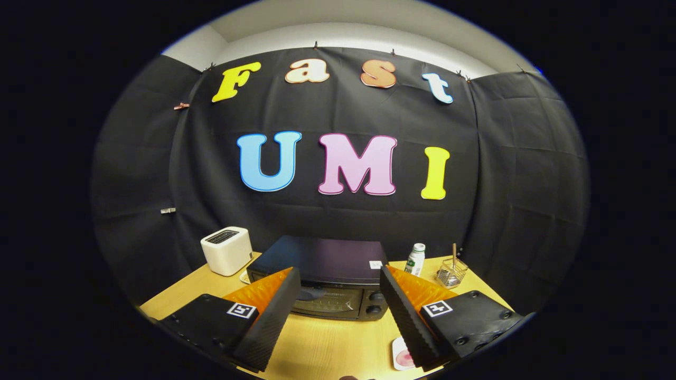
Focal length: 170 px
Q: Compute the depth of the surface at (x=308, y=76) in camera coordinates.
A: 0.733 m
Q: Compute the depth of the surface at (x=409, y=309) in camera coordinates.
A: 0.071 m
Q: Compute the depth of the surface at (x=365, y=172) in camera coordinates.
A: 0.801 m
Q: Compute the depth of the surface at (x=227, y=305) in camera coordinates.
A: 0.058 m
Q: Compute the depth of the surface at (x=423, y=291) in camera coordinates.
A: 0.089 m
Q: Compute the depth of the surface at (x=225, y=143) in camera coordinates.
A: 0.744 m
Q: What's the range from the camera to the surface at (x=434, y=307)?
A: 0.060 m
